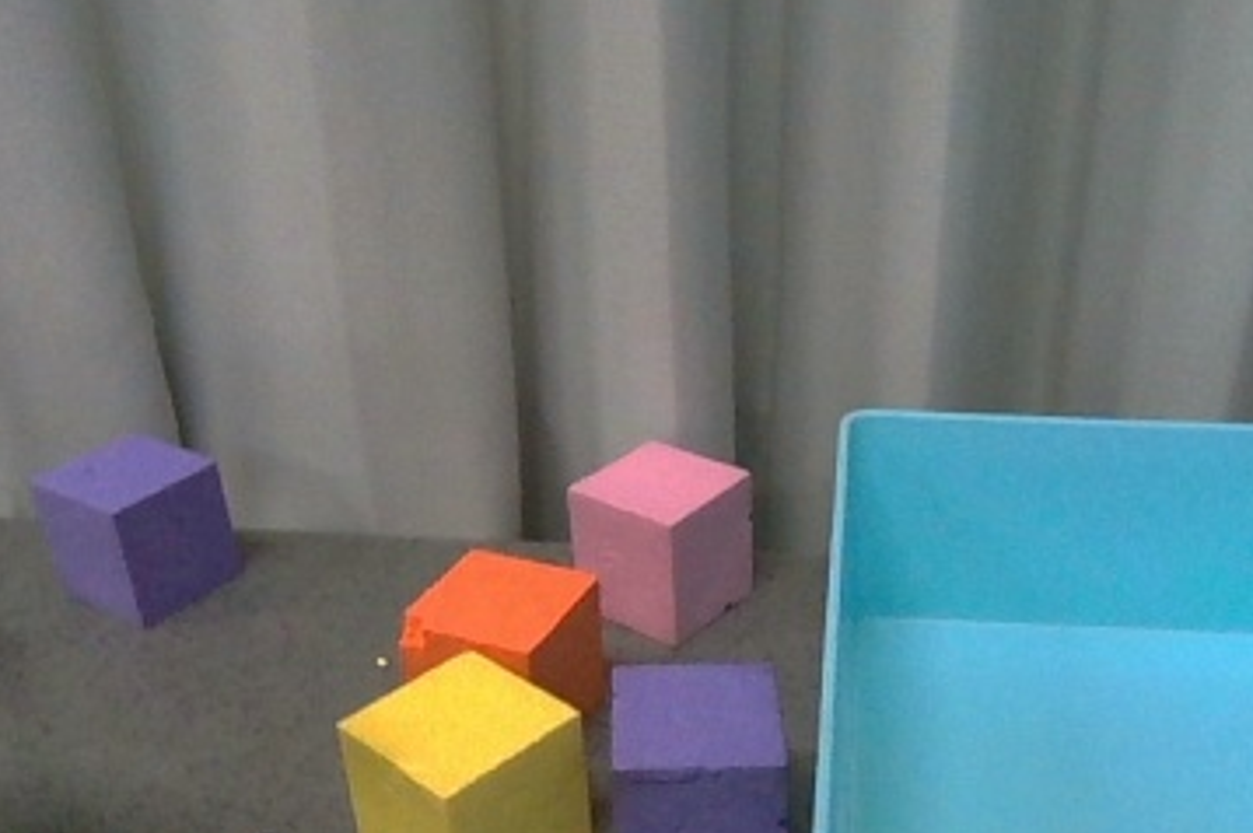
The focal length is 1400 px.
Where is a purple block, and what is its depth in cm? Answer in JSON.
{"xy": [698, 740], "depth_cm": 46.5}
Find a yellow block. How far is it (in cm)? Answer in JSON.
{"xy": [463, 764], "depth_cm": 45.1}
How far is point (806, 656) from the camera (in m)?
0.625
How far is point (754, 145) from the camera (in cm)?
63.8
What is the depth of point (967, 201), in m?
0.625
